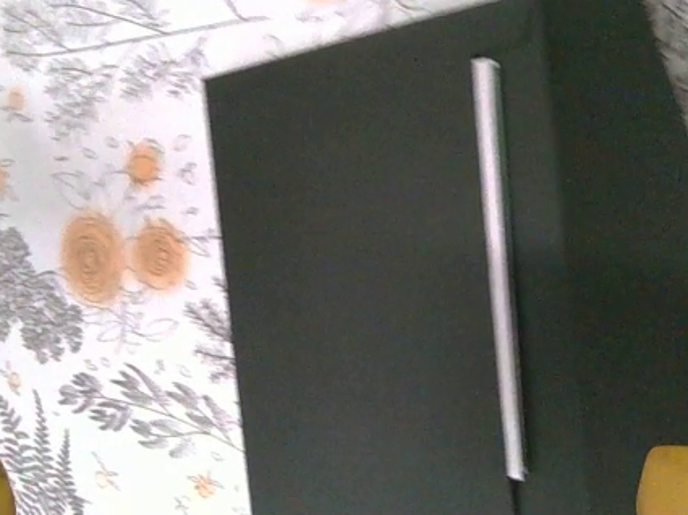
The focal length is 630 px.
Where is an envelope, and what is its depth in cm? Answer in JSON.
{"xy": [348, 169], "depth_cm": 21.3}
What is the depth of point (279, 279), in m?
0.231
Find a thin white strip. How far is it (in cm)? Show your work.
Pixel: (484, 68)
Endpoints: (485, 58), (513, 478)
Span in the image = sqrt((513 - 485)**2 + (478 - 58)**2) = 421 px
Real span ~ 12.6 cm
Depth = focal length * real span / span in the image = 630 * 12.6 / 421 = 18.9 cm
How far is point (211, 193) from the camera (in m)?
0.246
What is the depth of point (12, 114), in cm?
30.5
